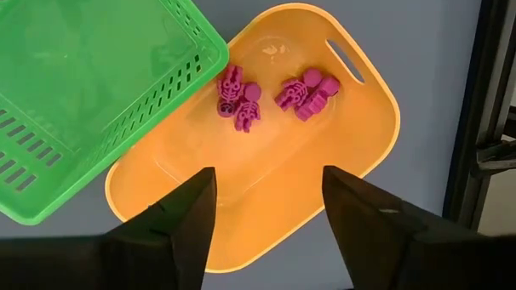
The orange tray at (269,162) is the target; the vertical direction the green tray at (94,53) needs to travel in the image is down.
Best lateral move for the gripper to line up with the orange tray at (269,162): right.
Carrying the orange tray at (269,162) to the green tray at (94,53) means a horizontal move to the left in the frame.
